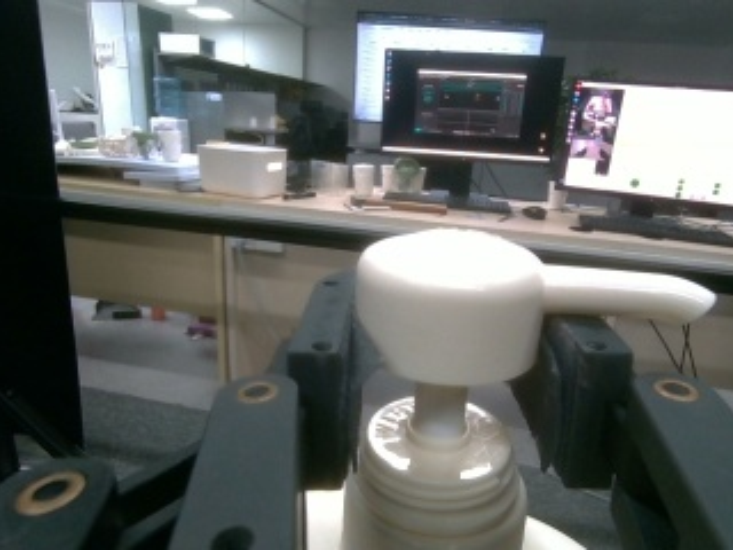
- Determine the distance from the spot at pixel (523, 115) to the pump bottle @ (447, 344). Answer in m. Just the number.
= 1.70
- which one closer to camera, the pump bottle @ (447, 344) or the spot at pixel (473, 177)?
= pump bottle @ (447, 344)
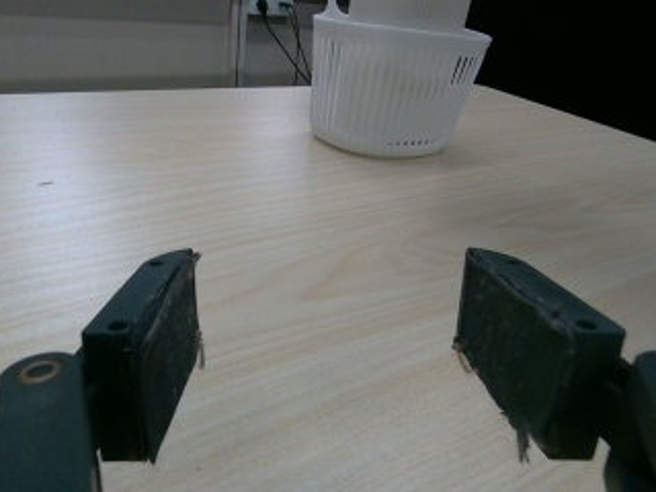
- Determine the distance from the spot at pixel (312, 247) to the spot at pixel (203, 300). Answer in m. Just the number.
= 0.07
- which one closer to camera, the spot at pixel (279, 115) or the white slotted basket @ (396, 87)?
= white slotted basket @ (396, 87)
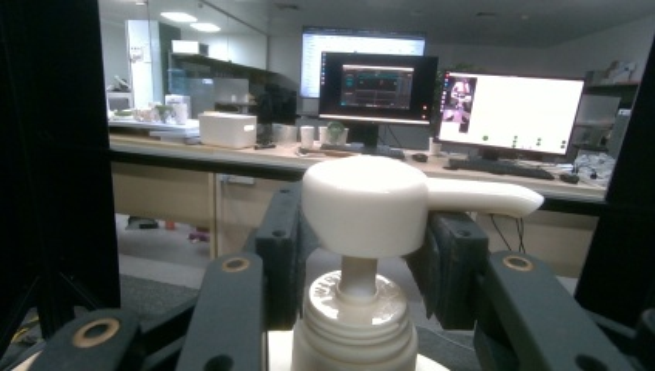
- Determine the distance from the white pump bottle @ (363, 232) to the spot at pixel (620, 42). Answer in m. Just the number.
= 5.41
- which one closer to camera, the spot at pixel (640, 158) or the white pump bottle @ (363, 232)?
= white pump bottle @ (363, 232)
